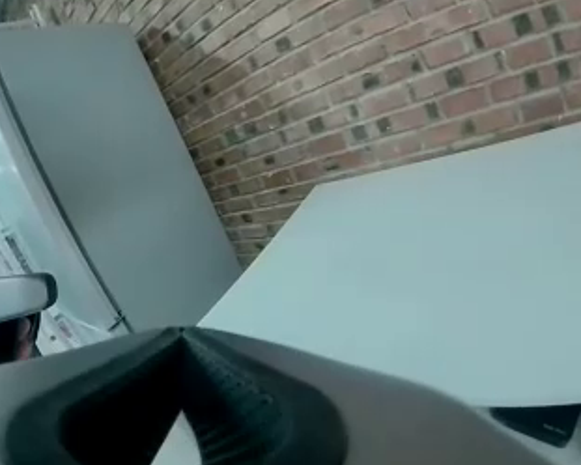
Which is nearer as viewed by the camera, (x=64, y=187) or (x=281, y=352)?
(x=281, y=352)

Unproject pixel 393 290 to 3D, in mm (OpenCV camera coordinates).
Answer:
(140, 78, 401)

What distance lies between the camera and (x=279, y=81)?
74.2cm

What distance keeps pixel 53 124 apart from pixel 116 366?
28.24 inches

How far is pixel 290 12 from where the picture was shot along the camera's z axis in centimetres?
62.6

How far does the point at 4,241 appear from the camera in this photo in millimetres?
674

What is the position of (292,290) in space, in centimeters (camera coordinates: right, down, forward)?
(0.5, 9.3, 47.1)

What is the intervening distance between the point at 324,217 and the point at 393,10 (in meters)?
0.51

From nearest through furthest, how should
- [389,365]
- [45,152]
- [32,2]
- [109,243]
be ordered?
[389,365]
[45,152]
[109,243]
[32,2]

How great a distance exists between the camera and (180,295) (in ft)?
2.69

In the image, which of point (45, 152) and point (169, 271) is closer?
point (45, 152)

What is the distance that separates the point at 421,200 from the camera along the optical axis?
22.87 inches

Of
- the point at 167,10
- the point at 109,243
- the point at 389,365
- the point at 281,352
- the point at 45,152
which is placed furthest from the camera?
the point at 167,10

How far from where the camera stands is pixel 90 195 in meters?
0.57

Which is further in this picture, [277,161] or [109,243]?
[277,161]

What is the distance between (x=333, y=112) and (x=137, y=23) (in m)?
0.78

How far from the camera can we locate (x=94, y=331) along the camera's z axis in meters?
0.66

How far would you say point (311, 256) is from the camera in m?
0.54

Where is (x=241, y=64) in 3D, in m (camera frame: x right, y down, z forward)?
(-0.116, -0.496, 0.744)

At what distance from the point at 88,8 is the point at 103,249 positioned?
3.546 ft

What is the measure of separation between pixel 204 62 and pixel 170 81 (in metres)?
0.17

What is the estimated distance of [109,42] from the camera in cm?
61.8

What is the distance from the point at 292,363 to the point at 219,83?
90.0 cm
